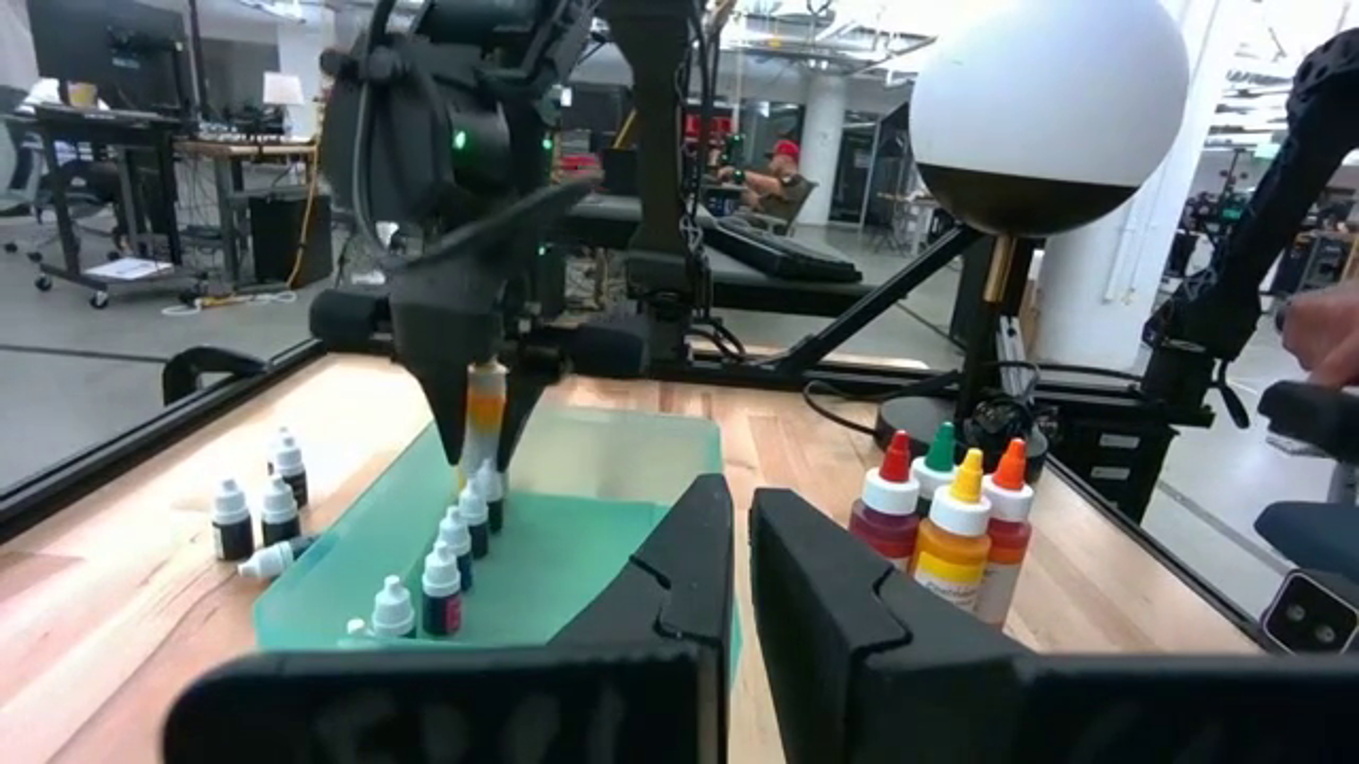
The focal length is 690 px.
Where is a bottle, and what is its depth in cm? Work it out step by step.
Position in the image: (950, 544)
Endpoints: (926, 519), (986, 532)
Apparent size = sqrt((986 - 926)**2 + (532 - 519)**2) = 61 px
Real size ~ 3.1 cm
Depth = focal length * real size / apparent size = 690 * 3.1 / 61 = 35.1 cm
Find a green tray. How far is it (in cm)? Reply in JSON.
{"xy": [606, 465], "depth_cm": 59.0}
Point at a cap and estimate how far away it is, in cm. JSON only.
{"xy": [393, 614], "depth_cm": 36.6}
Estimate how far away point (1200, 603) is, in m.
0.548
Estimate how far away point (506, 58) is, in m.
0.339
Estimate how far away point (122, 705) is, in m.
0.335
